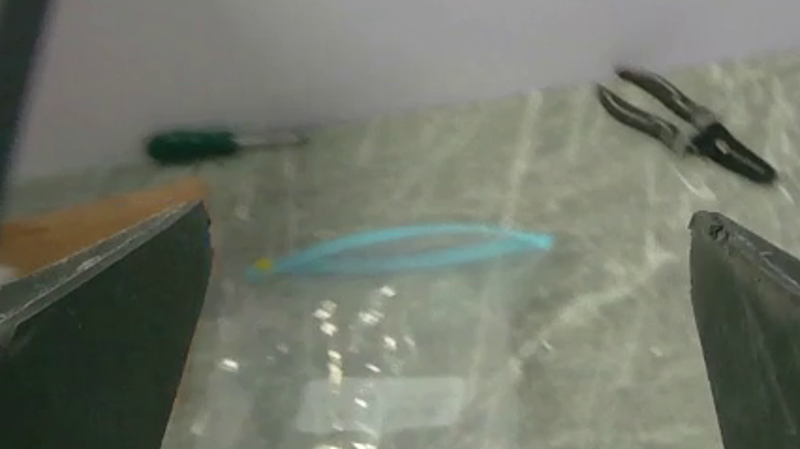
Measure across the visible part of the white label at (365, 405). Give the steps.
Real size: about 11.9 cm
Edges: (301, 407), (462, 404)
Size in the image = sqrt((462 - 301)^2 + (407 - 404)^2) = 161 px
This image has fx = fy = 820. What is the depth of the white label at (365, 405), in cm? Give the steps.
Distance from the camera = focal length * real size / size in the image = 820 * 11.9 / 161 = 60.6 cm
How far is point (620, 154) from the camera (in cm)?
68.4
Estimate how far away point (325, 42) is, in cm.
71.1
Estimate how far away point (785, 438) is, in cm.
10.1
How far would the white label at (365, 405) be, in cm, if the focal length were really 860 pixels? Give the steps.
Distance from the camera = focal length * real size / size in the image = 860 * 11.9 / 161 = 63.6 cm
